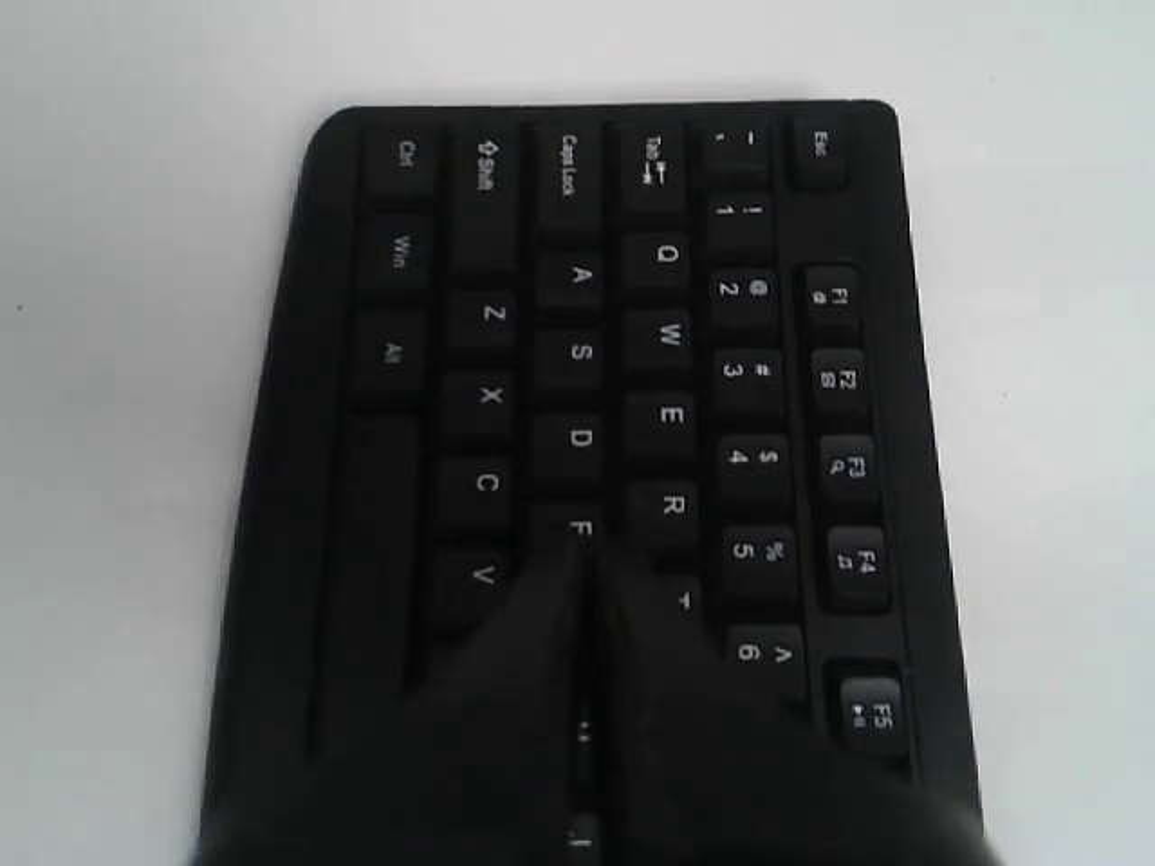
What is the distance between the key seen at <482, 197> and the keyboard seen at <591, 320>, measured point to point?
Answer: 3.8 cm
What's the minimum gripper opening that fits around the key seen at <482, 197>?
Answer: 1.5 cm
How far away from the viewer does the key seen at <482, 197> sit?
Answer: 19.9 cm
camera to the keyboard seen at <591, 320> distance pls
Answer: 19.2 cm
